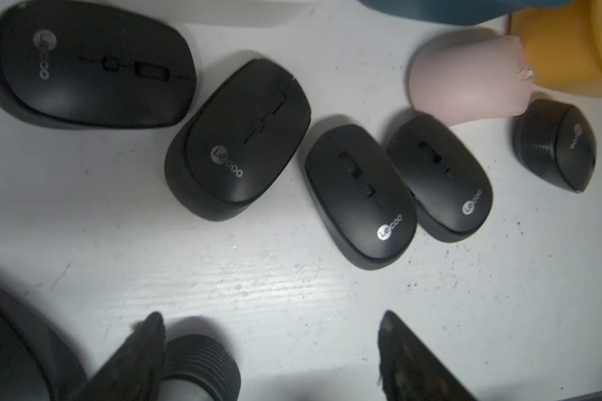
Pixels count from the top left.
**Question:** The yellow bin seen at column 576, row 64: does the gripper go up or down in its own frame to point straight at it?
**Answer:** up

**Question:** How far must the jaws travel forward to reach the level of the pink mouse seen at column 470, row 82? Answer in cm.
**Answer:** 14.0 cm

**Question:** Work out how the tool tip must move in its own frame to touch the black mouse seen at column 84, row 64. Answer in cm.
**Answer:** left: 8.6 cm; up: 6.5 cm; forward: 7.8 cm

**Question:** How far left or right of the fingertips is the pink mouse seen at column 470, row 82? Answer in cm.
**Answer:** right: 14.0 cm

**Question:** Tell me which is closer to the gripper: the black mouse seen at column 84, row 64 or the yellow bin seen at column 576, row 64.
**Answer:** the black mouse

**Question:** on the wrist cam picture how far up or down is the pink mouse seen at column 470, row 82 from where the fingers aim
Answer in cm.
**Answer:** up: 4.3 cm

